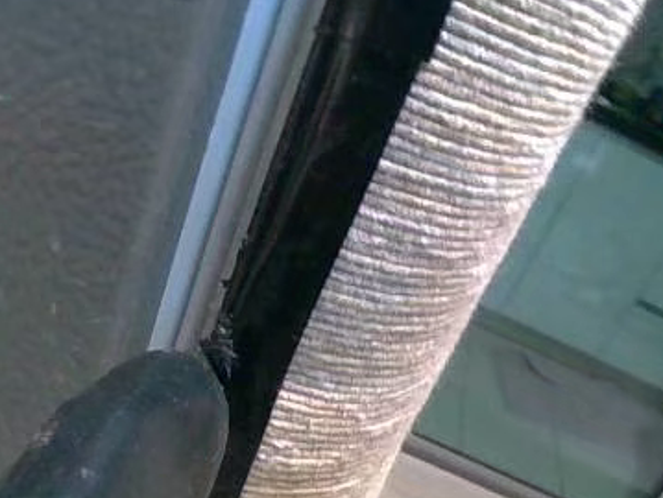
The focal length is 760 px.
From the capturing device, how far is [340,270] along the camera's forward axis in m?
0.099

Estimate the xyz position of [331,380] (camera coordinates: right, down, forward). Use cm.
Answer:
(0.0, 1.7, 9.7)

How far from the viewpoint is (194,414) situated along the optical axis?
93mm

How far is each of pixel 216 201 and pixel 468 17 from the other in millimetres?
45

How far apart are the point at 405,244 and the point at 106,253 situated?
5.0 cm

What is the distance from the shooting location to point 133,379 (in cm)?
8.9

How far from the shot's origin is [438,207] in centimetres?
8.7

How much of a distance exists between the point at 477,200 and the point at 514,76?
0.049 ft

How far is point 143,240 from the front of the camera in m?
0.113

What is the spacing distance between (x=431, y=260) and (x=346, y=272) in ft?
0.035

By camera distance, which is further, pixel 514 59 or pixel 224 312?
pixel 224 312

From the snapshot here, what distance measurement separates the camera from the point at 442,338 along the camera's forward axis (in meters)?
0.102

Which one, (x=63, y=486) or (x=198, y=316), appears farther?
(x=198, y=316)

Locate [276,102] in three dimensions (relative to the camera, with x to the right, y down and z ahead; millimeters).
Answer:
(-7, -19, 101)

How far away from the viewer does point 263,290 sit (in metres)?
0.110

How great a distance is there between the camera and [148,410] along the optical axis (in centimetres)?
8.3
